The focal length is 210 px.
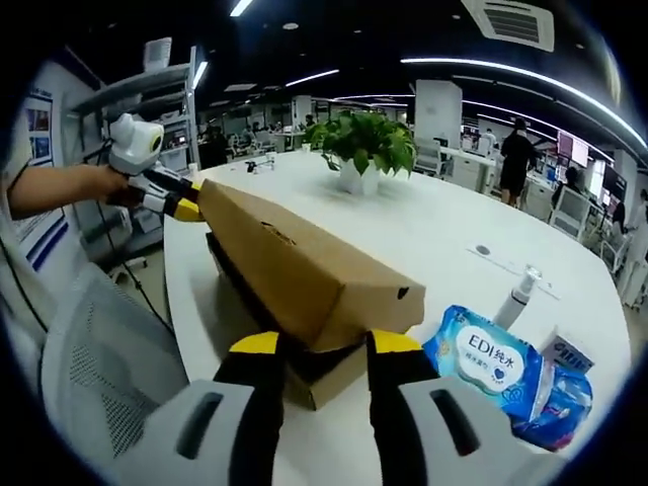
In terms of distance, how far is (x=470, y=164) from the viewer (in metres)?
2.318

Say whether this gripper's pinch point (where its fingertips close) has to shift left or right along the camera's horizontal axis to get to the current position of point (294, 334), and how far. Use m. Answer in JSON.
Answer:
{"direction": "left", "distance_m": 0.026}

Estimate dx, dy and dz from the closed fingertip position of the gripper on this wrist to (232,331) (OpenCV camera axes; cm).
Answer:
(-13.9, 7.2, 12.7)

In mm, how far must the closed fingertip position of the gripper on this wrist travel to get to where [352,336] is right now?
26

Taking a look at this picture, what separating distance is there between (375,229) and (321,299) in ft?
1.419

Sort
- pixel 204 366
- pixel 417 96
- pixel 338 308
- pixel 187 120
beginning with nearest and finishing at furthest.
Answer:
pixel 338 308 → pixel 204 366 → pixel 187 120 → pixel 417 96

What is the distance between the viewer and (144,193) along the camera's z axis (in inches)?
7.52

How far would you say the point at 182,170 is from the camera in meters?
1.697

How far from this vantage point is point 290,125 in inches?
237.50

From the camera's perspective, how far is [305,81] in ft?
16.536

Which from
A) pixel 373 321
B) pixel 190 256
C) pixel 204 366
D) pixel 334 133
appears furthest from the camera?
pixel 334 133

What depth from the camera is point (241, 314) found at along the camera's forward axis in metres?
0.283

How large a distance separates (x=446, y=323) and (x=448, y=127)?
570.0 centimetres

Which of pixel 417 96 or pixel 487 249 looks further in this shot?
pixel 417 96

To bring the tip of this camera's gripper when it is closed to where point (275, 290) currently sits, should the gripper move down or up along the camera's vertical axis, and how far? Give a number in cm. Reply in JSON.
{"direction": "up", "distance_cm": 2.8}

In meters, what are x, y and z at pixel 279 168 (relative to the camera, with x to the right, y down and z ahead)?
(-0.253, -0.398, 1.139)

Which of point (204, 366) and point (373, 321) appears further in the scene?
point (204, 366)

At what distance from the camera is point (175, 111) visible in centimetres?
226.5

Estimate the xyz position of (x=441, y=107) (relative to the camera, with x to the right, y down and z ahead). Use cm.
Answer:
(294.1, -330.7, 402.0)

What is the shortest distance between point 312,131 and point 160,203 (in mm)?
546

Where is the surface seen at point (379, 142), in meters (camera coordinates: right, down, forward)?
(0.165, -0.296, 0.589)

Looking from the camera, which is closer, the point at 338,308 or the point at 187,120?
the point at 338,308

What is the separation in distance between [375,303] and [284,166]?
1.196 m

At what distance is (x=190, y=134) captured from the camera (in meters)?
1.559

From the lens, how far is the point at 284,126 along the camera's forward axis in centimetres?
596.5

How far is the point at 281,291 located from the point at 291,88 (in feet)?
23.942

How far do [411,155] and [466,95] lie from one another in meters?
6.116
